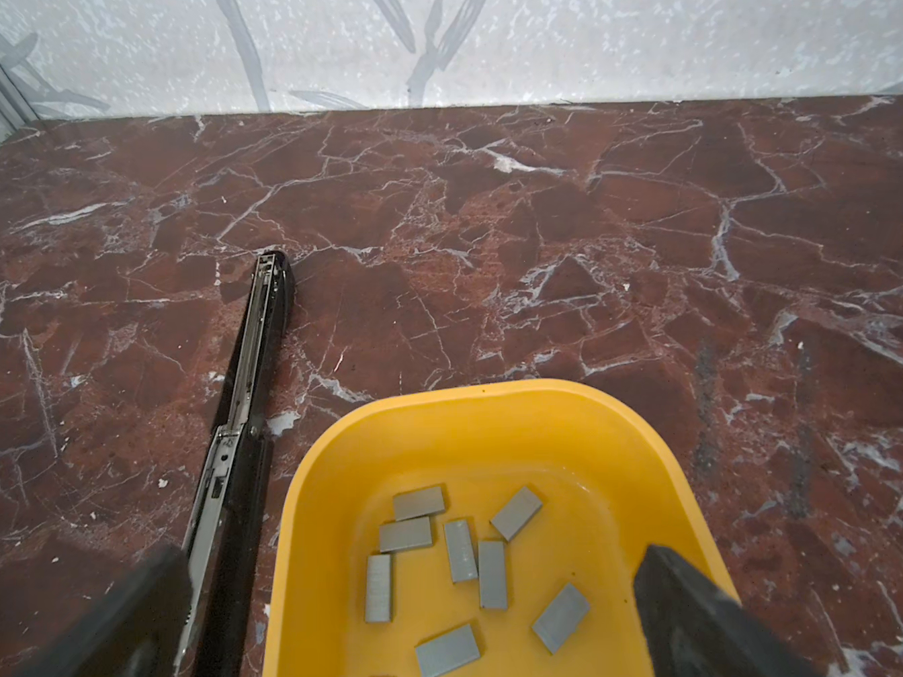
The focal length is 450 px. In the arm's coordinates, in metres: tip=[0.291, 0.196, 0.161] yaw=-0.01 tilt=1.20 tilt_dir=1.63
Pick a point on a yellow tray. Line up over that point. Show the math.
Yellow tray: at (309, 530)
Going straight down, the gripper lands at: (457, 657)
Error right in the picture ≈ -0.059 m
Error up in the picture ≈ 0.040 m
Picture right, in the arm's axes = (cos(yaw), sin(yaw)) = (cos(-0.01), sin(-0.01)) = (1.000, -0.010)
Picture up, in the arm's axes = (-sin(yaw), cos(yaw)) = (0.010, 1.000)
Move = error right * picture right + error up * picture up = -0.059 * (1.000, -0.010) + 0.040 * (0.010, 1.000) = (-0.059, 0.041) m
New position = tip + move = (0.291, 0.196) + (-0.059, 0.041) = (0.232, 0.237) m
Distance to move = sqrt((-0.059)^2 + 0.041^2) = 0.072 m
Lined up before the move (within 0.02 m)? 0.072 >= 0.02, so no
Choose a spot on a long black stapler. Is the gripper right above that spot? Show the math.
Long black stapler: at (244, 405)
Going straight down, the gripper lands at: (457, 657)
Error right in the picture ≈ -0.118 m
Error up in the picture ≈ 0.118 m
Picture right, in the arm's axes = (cos(yaw), sin(yaw)) = (cos(-0.01), sin(-0.01)) = (1.000, -0.010)
Picture up, in the arm's axes = (-sin(yaw), cos(yaw)) = (0.010, 1.000)
Move = error right * picture right + error up * picture up = -0.118 * (1.000, -0.010) + 0.118 * (0.010, 1.000) = (-0.117, 0.119) m
New position = tip + move = (0.291, 0.196) + (-0.117, 0.119) = (0.174, 0.315) m
Distance to move = sqrt((-0.117)^2 + 0.119^2) = 0.167 m
Lined up (within 0.02 m)? 0.167 >= 0.02, so no
